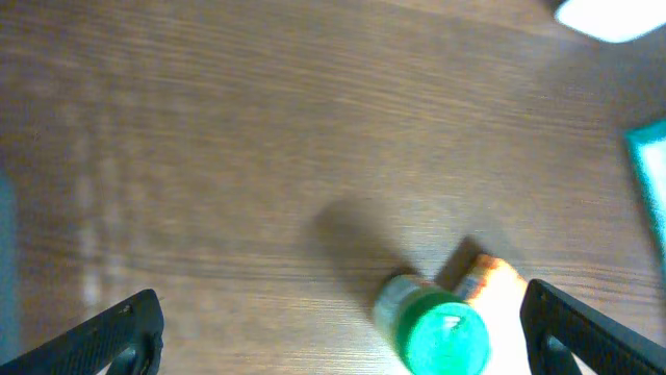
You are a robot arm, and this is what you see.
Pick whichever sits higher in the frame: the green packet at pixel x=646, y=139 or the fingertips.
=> The green packet at pixel x=646, y=139.
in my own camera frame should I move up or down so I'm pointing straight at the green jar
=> Down.
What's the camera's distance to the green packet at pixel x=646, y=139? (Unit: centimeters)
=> 36.4 cm.
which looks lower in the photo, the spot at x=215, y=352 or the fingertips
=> The spot at x=215, y=352.
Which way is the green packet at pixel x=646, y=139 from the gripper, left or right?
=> Right.
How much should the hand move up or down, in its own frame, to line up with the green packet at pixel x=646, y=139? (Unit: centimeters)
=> Down by 4.0 cm.
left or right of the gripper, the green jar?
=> Right.
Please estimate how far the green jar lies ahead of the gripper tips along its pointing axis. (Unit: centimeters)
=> 9.7 cm.
